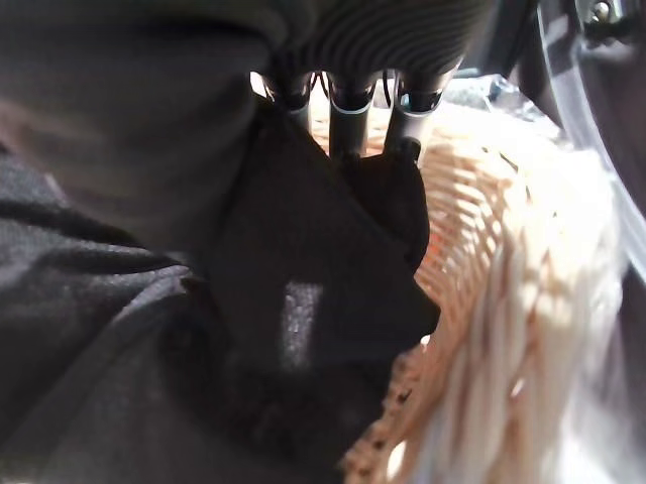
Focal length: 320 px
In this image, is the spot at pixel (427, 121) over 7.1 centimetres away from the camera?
Yes
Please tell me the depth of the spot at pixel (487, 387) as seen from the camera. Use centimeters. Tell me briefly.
Approximately 11.8 centimetres.
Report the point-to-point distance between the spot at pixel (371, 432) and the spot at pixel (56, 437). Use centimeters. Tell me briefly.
About 10.7 centimetres, straight-line.
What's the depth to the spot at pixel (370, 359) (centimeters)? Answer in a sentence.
The camera is 9.3 centimetres from the spot at pixel (370, 359).
